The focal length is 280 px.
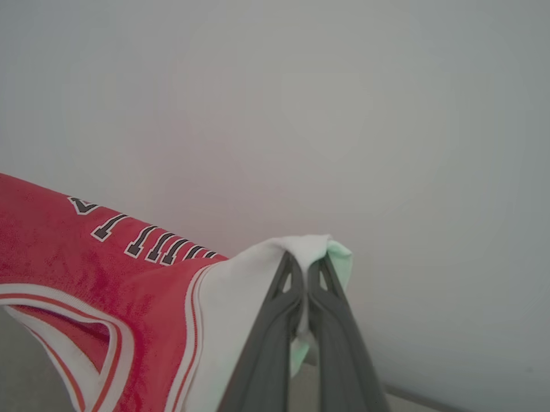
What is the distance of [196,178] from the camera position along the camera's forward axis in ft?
1.14

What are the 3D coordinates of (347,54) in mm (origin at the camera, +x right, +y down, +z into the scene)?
(63, -131, 239)

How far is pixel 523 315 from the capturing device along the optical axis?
313 millimetres

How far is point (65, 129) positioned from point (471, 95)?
45.1cm

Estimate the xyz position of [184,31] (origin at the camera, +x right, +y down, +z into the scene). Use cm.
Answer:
(-8.5, -16.4, 27.1)

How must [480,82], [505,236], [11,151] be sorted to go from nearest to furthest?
[480,82], [505,236], [11,151]

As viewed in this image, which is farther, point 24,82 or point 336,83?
point 24,82

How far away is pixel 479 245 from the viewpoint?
0.935 feet

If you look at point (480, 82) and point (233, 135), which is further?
point (233, 135)

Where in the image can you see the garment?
[48,258]

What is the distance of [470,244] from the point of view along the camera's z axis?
0.942ft

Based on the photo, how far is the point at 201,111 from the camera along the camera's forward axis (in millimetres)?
305

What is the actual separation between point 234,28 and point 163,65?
0.09 m

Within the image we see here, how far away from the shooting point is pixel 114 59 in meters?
0.30

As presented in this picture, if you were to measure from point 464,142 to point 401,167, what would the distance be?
0.194 ft

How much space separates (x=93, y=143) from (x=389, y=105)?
35.1 centimetres

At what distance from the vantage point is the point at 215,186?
347 mm

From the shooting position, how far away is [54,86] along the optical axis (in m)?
0.34
